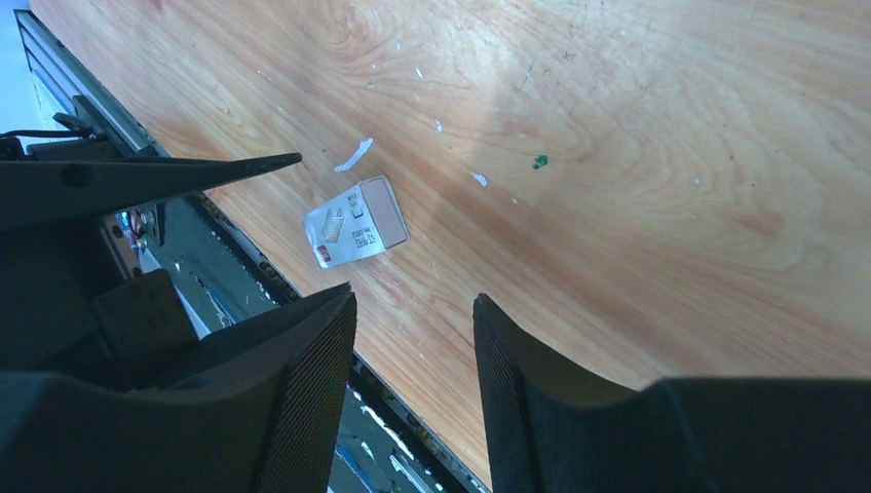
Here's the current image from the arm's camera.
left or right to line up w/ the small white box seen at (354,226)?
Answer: left
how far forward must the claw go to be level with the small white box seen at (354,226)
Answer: The small white box seen at (354,226): 49 millimetres.
